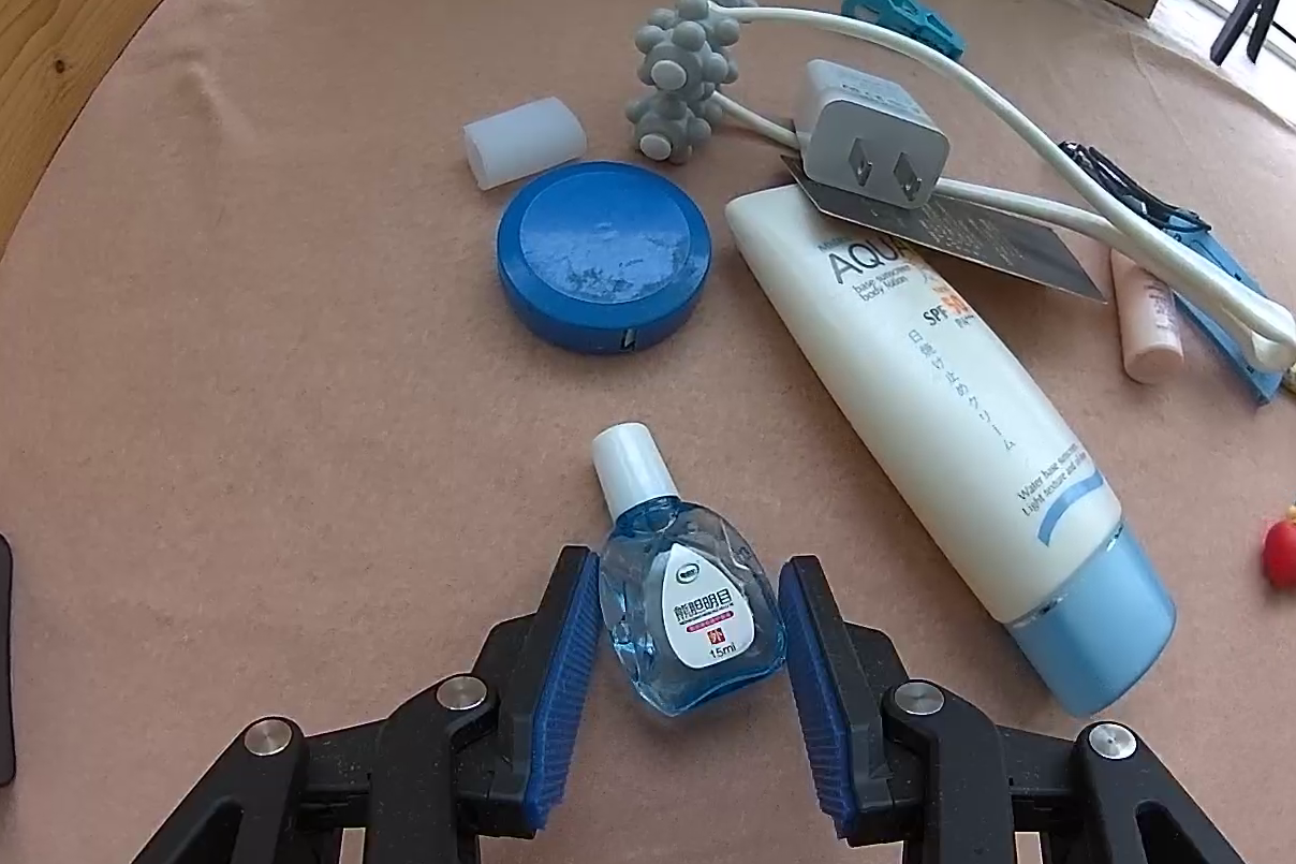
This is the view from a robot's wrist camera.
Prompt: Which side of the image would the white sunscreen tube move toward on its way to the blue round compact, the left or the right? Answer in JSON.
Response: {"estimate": "left"}

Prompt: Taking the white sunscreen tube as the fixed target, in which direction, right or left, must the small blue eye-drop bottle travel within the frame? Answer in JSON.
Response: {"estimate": "right"}

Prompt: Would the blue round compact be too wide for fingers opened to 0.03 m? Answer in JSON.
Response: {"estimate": true}

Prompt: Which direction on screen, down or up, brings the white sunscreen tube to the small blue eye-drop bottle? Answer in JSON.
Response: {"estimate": "down"}

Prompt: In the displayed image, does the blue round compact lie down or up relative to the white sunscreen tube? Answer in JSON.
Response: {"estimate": "up"}

